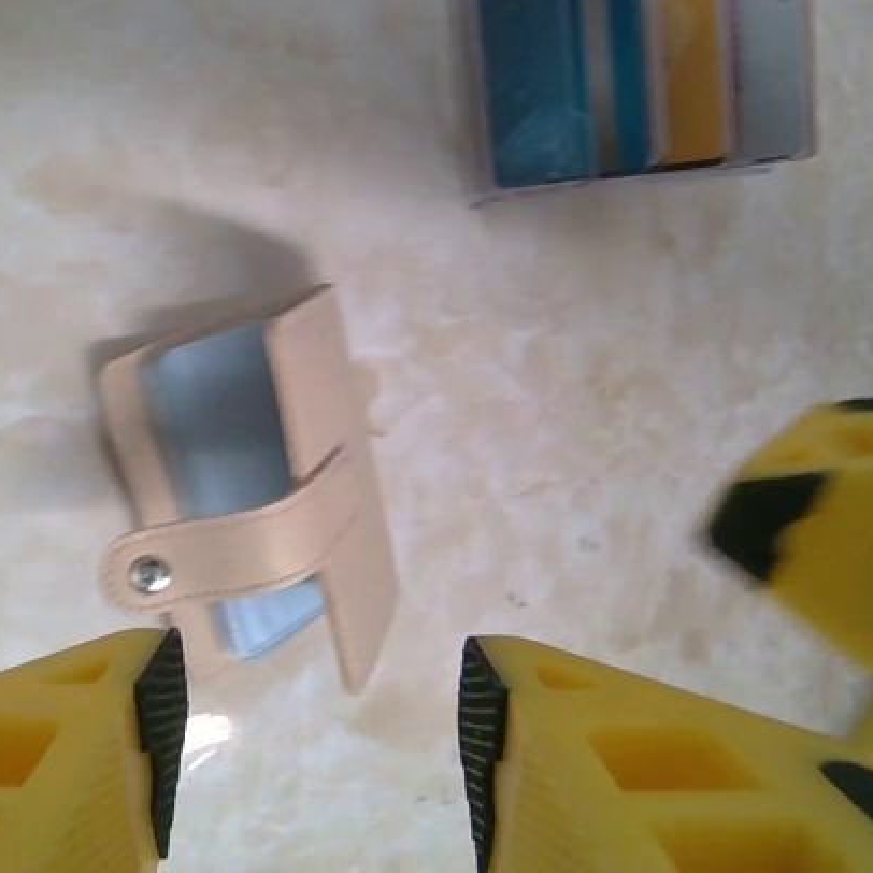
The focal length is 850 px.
**you're the gripper. is the credit cards seen at <689, 39> less than 0.1 metres from your fingertips? True or false?**
False.

